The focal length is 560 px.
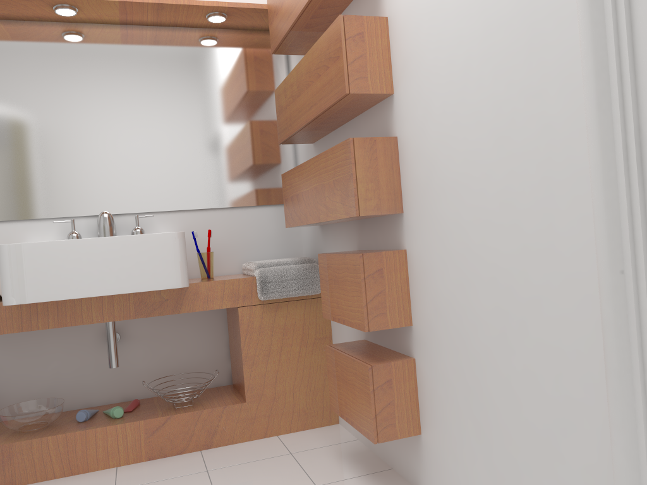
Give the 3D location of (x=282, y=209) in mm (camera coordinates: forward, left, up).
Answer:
(2864, 212, 166)

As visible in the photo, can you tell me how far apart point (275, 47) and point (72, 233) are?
121cm

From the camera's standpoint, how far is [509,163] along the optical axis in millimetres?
1271

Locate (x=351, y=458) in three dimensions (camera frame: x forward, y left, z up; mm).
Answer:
(2150, -108, -830)

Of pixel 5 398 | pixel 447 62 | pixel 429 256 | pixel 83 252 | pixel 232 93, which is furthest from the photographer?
pixel 232 93

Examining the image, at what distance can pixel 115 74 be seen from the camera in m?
2.61

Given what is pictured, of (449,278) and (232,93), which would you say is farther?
(232,93)

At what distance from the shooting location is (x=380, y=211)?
1.76 m

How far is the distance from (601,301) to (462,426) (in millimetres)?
712

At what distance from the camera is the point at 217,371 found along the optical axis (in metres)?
2.75

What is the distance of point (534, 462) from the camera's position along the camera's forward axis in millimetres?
1273

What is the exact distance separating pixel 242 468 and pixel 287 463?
0.17m

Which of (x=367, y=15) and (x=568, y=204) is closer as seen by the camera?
(x=568, y=204)

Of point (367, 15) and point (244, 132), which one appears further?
point (244, 132)

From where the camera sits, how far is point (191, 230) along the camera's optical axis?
2.72 meters

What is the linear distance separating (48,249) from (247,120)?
1183 mm

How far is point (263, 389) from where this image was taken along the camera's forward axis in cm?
245

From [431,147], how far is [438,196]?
0.14 metres

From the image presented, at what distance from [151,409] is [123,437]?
0.64 feet

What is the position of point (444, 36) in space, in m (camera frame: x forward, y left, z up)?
(1.48, -0.32, 0.55)

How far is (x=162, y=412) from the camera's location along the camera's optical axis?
239 cm

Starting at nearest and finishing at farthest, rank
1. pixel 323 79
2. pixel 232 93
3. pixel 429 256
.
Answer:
pixel 429 256, pixel 323 79, pixel 232 93

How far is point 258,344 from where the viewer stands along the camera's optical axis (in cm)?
245
